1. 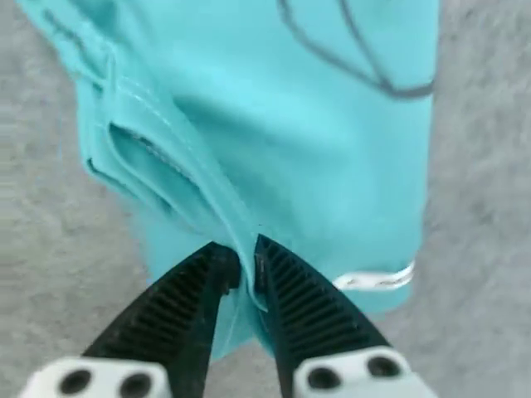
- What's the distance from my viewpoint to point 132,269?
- Approximately 19.1 centimetres.
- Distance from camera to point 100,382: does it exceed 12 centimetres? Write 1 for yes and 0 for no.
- 0
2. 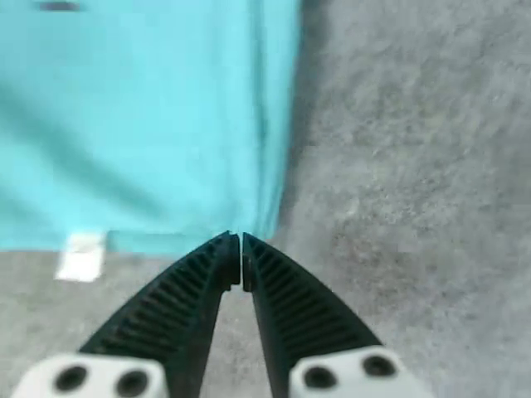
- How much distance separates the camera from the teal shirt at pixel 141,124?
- The depth is 14.7 centimetres.
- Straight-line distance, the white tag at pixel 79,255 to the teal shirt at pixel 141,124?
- The distance is about 6.9 centimetres.
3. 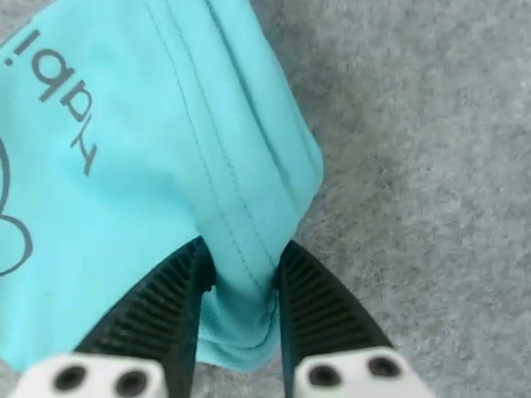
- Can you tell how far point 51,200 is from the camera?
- I'd say 15.2 centimetres.
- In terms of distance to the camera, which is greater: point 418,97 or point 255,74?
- Point 418,97 is deeper.
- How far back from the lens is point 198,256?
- 11.9 centimetres from the camera.
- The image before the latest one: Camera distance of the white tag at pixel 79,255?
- About 17.1 centimetres.
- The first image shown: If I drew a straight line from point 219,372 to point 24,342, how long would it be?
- My estimate is 11.3 centimetres.
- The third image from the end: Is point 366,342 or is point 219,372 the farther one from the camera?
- Farther: point 219,372
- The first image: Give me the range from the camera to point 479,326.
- 21.9 centimetres or so.
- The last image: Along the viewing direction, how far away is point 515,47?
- Looks like 16.9 centimetres.
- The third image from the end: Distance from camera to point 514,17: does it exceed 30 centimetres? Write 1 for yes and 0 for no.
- 0
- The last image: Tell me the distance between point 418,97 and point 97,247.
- Roughly 15.2 centimetres in a straight line.
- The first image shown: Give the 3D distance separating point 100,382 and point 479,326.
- Straight line: 22.0 centimetres.
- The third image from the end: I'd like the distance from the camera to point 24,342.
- Approximately 21.5 centimetres.
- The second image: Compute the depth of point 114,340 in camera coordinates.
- I'd estimate 8.4 centimetres.
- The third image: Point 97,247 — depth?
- I'd estimate 15.2 centimetres.
